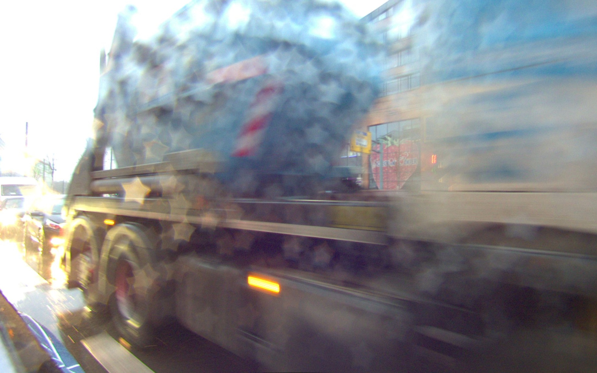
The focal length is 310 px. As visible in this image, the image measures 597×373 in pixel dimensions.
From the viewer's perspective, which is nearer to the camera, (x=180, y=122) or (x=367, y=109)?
(x=180, y=122)

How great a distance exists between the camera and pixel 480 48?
101 centimetres

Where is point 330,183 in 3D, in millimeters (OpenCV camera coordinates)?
(444, -19, 3760)

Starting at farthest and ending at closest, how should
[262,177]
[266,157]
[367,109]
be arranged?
[367,109]
[262,177]
[266,157]

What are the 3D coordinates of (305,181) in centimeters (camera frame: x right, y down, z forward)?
(13, -5, 349)

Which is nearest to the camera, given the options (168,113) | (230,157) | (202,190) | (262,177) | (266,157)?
(202,190)

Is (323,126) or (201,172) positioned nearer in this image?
(201,172)

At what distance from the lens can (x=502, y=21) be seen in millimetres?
1003

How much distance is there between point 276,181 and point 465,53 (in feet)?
7.44

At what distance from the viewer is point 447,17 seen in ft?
3.51

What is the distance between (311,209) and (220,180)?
1426 millimetres

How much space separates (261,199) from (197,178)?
57 centimetres

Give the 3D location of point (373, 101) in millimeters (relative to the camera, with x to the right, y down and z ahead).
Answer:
(890, -912, 3471)

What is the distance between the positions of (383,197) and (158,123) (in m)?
2.57

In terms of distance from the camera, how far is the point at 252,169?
2796mm

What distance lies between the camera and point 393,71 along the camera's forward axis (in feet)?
3.85

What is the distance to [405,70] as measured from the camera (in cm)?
111

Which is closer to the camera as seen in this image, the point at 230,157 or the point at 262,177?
the point at 230,157

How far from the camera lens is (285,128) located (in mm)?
2633

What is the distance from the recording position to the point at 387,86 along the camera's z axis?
1.17m

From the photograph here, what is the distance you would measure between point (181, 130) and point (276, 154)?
3.34 feet

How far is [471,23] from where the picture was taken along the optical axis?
112 cm

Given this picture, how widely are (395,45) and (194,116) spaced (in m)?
2.07
